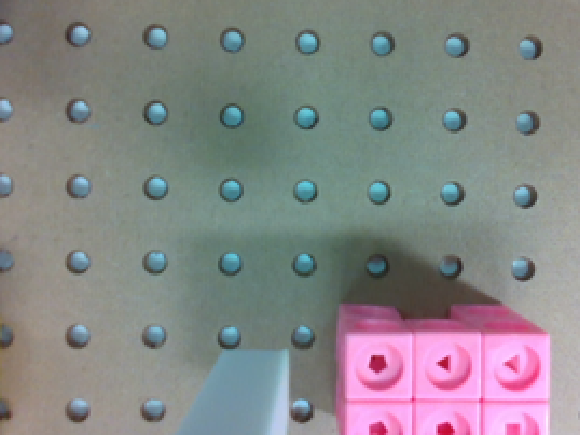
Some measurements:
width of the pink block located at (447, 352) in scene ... 0.019 meters
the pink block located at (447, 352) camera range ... 0.191 meters
